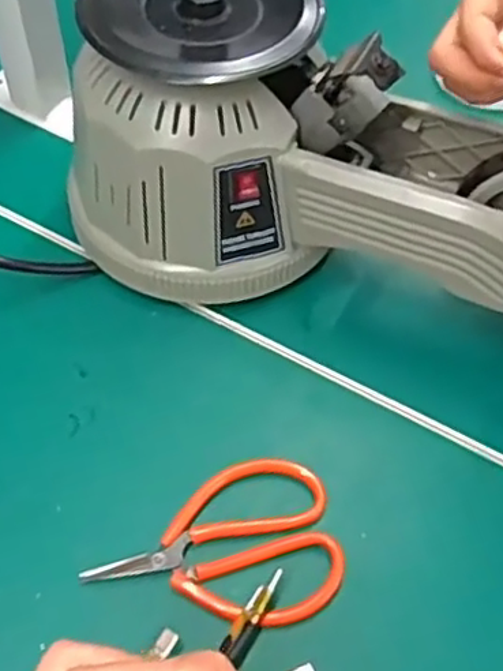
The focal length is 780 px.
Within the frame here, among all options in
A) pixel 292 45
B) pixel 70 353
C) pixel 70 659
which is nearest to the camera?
pixel 70 659

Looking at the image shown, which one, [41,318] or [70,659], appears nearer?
[70,659]

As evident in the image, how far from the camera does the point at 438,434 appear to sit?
398 mm

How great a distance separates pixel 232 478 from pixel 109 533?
6.4cm

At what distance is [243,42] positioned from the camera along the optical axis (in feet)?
1.200

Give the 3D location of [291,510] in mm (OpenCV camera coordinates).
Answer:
(19, 83, 378)

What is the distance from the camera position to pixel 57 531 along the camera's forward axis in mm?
377

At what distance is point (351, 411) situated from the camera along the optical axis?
410 millimetres

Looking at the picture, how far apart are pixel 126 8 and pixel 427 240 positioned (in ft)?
0.603

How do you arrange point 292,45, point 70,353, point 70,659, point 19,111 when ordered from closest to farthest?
1. point 70,659
2. point 292,45
3. point 70,353
4. point 19,111

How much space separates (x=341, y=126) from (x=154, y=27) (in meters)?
0.100

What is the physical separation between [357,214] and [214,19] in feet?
0.387

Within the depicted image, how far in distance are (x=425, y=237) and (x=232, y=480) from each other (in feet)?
0.495

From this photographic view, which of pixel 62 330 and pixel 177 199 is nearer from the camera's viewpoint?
pixel 177 199

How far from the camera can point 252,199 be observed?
0.387 m

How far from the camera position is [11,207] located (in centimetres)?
48.8

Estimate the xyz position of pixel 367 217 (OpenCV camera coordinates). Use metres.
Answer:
(0.058, -0.059, 0.383)

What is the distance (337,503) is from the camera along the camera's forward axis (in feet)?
1.261

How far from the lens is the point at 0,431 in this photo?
40.2 centimetres

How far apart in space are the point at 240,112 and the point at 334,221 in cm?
7.3

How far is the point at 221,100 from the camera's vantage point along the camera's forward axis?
1.185ft

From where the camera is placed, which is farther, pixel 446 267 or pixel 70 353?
pixel 70 353

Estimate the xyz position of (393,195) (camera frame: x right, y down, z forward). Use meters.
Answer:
(0.069, -0.068, 0.370)
